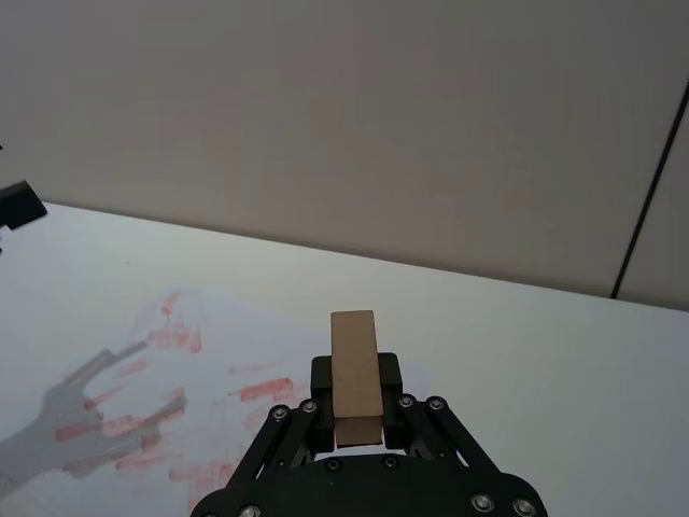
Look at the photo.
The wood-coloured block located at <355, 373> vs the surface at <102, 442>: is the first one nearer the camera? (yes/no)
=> Yes.
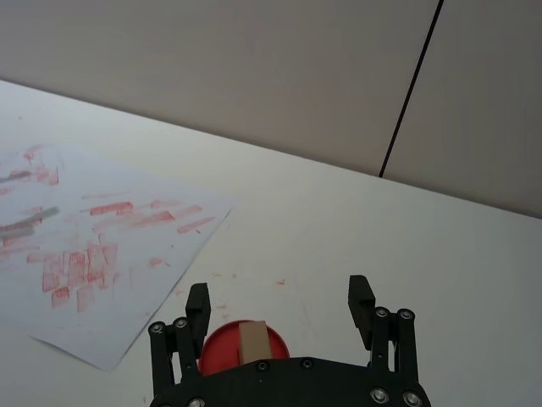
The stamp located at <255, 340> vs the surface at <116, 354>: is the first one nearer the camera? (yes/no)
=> Yes.
